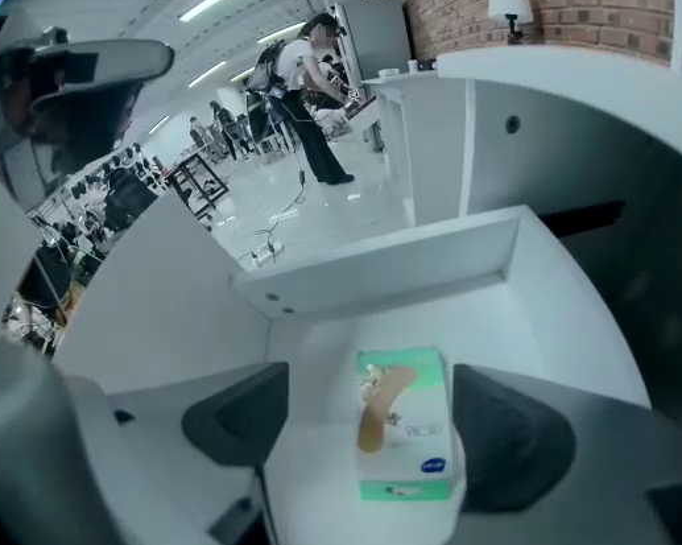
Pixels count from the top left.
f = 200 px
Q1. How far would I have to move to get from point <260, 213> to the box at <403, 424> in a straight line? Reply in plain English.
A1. approx 205.0 centimeters

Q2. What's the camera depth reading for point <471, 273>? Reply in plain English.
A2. About 18.7 centimeters from the camera.

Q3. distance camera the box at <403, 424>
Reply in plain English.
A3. I'd say 12.5 centimeters.

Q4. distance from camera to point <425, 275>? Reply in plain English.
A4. Maybe 18.7 centimeters.

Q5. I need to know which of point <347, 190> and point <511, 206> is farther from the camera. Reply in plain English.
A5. Point <347, 190>, it's more distant.

